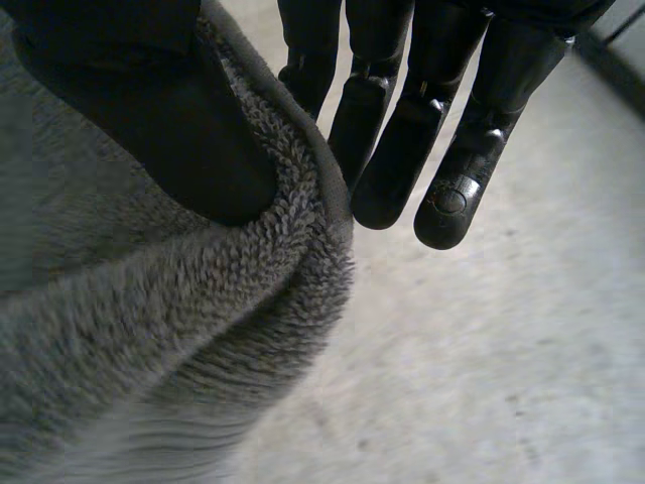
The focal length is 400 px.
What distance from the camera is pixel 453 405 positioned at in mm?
595

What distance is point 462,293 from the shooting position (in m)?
0.687

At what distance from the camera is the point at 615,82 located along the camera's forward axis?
3.871ft

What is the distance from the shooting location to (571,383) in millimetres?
676

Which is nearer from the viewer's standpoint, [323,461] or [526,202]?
[323,461]

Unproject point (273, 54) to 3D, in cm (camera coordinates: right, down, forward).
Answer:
(-9.1, -37.1, 79.9)

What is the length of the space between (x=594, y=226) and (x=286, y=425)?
0.788 metres

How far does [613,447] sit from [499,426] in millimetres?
218

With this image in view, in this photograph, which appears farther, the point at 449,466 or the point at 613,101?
the point at 613,101

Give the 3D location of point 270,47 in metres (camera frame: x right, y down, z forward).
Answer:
(-0.099, -0.389, 0.807)

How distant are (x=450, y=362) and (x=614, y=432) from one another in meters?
0.316

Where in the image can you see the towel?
[151, 333]

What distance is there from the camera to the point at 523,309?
0.712 m

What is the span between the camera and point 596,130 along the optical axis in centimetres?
103.6

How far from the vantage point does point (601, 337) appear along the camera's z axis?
0.740 m

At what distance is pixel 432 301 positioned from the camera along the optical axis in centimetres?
66.3

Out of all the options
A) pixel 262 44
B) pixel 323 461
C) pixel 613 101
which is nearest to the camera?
pixel 323 461

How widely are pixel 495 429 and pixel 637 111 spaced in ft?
3.528
